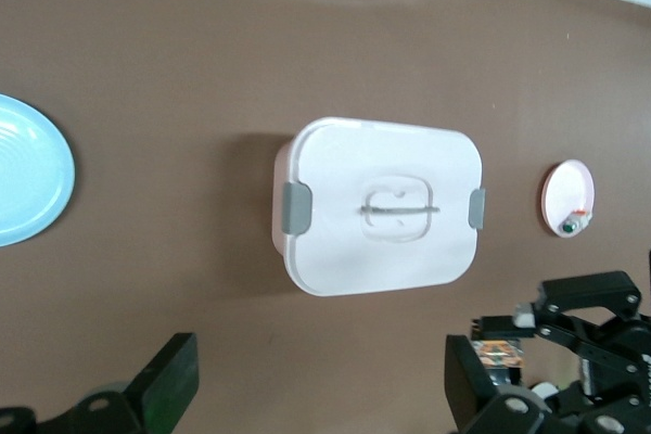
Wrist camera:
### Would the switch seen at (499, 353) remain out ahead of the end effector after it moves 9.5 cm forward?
yep

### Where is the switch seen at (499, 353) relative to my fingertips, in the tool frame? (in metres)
right 0.120 m, then down 0.061 m, then forward 0.132 m

